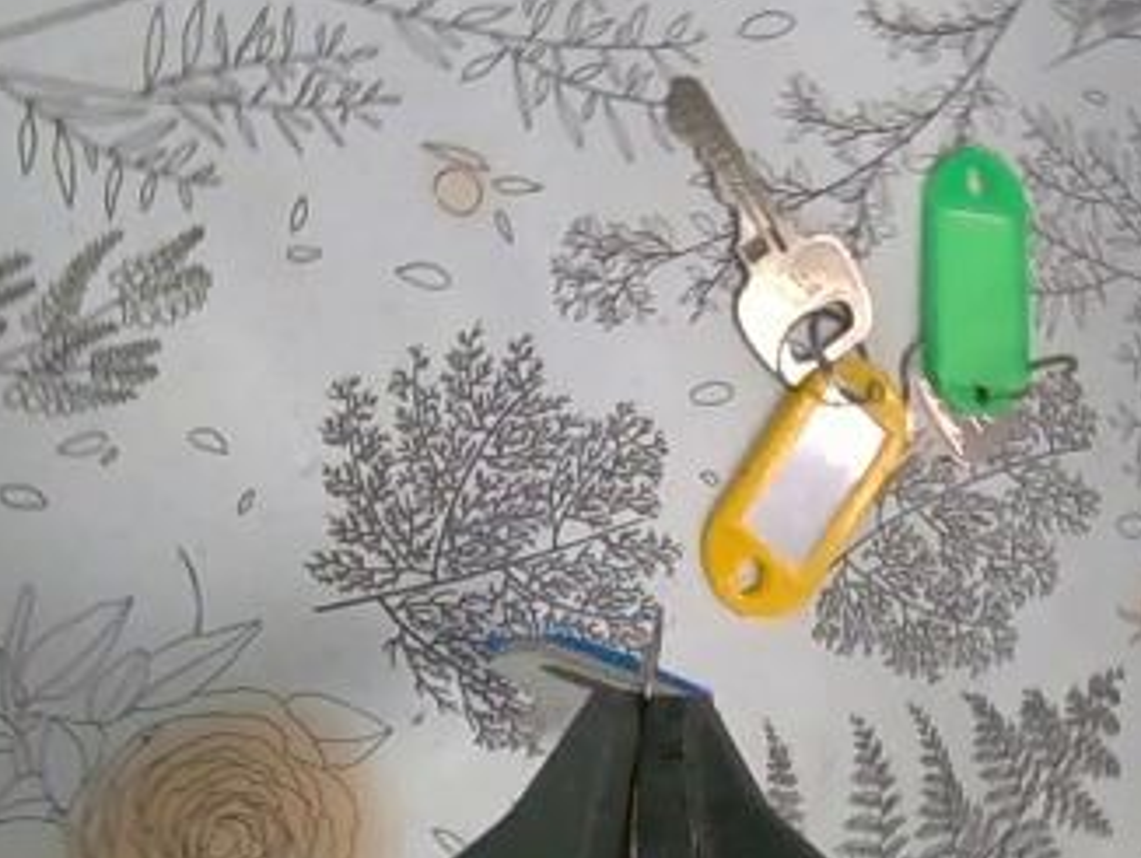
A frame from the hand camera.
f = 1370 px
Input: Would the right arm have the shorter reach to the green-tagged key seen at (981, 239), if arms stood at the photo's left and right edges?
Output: yes
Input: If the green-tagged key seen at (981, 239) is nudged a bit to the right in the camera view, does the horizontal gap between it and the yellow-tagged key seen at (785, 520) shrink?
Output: no
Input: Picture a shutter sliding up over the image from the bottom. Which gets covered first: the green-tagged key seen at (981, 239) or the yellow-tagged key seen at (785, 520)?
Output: the yellow-tagged key
